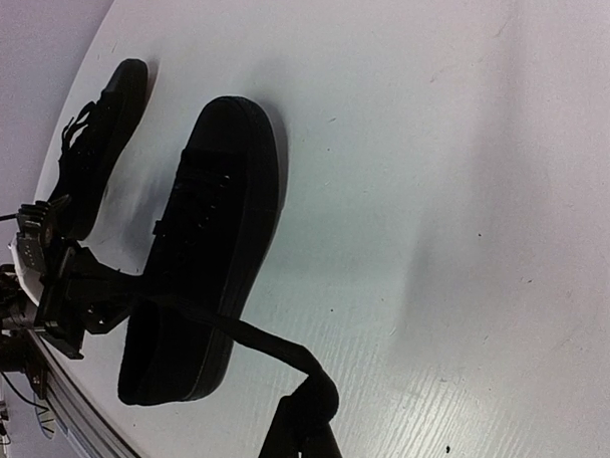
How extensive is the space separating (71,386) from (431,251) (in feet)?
1.594

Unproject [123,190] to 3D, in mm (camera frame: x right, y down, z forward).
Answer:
(-213, -46, 369)

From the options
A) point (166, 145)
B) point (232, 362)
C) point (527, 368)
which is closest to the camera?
point (527, 368)

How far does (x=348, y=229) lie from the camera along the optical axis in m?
0.231

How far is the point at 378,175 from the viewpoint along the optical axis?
0.745 ft

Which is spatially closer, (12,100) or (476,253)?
(476,253)

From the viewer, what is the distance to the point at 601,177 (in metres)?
0.156

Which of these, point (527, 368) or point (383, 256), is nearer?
point (527, 368)

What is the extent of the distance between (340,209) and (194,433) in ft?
0.770

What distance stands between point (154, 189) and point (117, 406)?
25.1cm

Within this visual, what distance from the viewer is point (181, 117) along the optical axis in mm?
339

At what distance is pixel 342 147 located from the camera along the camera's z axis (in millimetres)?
243

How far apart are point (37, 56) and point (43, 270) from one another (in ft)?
1.896

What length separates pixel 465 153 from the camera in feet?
0.661

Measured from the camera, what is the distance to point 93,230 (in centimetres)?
39.0

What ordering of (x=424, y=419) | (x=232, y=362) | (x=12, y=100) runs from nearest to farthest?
(x=424, y=419)
(x=232, y=362)
(x=12, y=100)

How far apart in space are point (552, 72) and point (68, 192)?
485 mm

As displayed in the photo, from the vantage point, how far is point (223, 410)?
0.831 feet

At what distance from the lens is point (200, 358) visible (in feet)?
0.762

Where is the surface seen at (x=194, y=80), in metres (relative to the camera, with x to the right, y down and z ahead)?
(-0.121, -0.162, 0.342)

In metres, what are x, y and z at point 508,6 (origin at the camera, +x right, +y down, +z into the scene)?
(0.157, -0.171, 0.196)

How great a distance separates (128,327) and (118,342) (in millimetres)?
140
